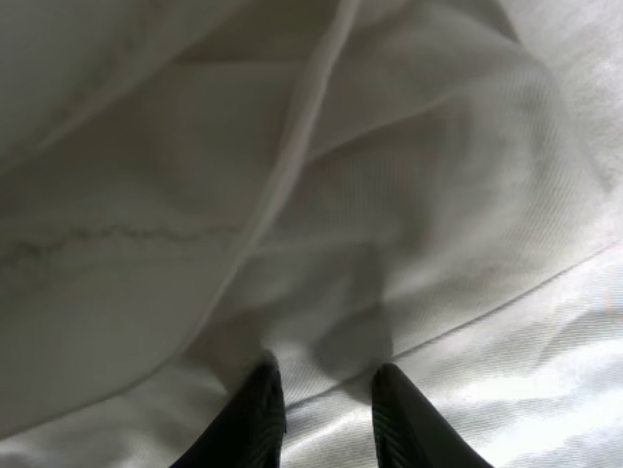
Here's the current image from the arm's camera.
What distance separates pixel (x=532, y=378) from the camera?
approx. 10.5 cm
I need the actual distance from pixel (x=308, y=164) to pixel (x=436, y=356), not the on-screen one.
approx. 5.3 cm
Distance from pixel (x=491, y=235) to pixel (x=525, y=450)?
approx. 6.6 cm
